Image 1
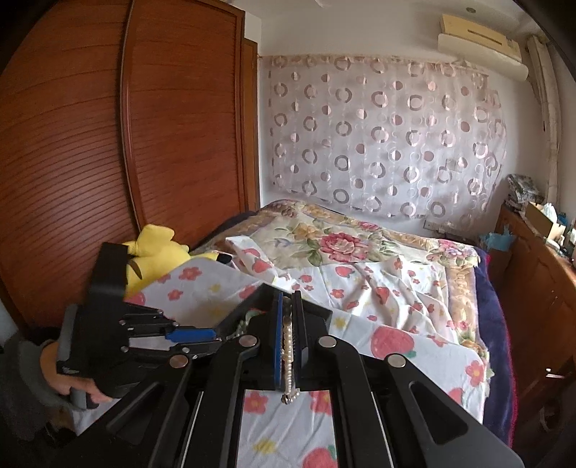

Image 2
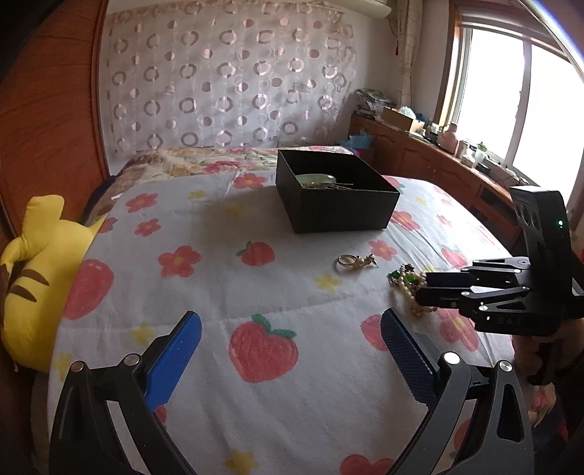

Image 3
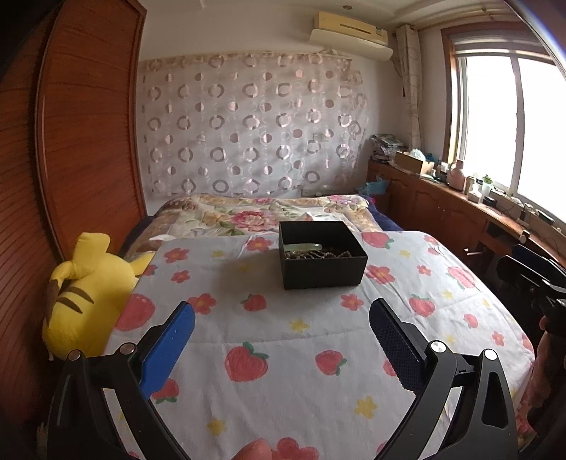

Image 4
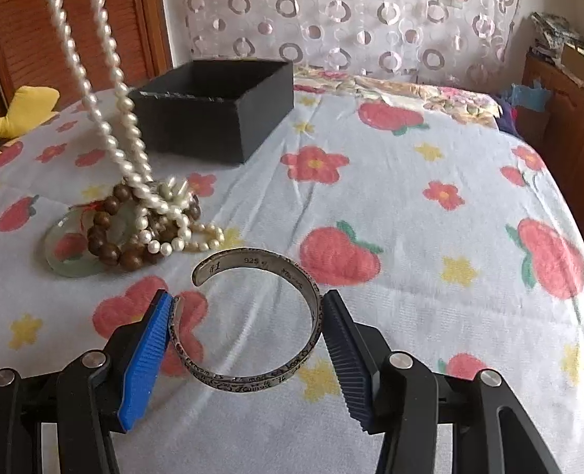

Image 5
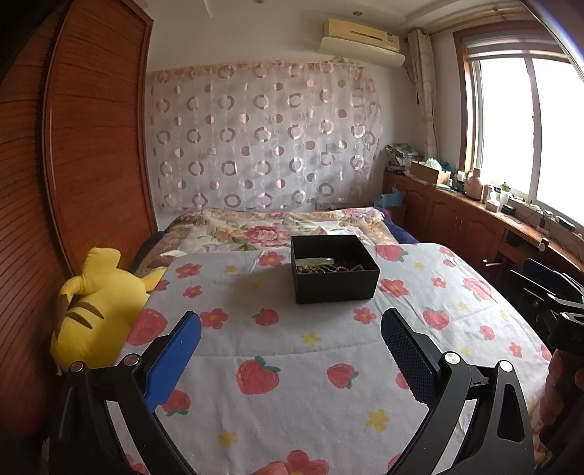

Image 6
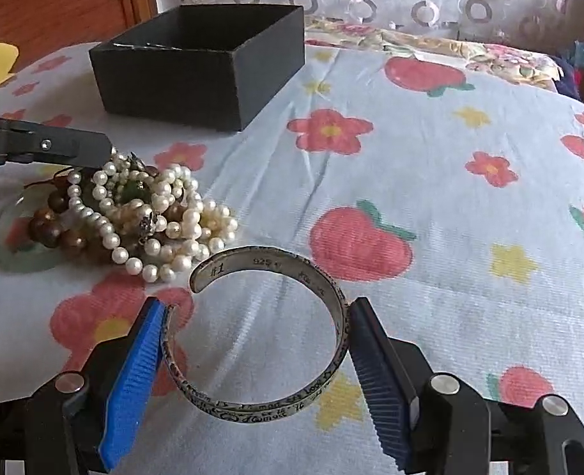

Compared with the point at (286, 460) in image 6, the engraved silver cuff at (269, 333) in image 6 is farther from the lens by 3.4 cm.
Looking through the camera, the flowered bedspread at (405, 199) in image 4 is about 22.7 cm away.
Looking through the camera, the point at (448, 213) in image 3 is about 121.5 cm away.
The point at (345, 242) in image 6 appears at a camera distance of 18.2 cm.
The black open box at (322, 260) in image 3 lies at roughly 30.3 cm from the camera.
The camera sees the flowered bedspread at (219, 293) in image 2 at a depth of 17.9 cm.
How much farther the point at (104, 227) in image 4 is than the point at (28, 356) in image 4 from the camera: 5.0 cm.
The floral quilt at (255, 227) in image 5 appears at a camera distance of 129.5 cm.
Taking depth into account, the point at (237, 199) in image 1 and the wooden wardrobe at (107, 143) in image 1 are 87.2 cm apart.
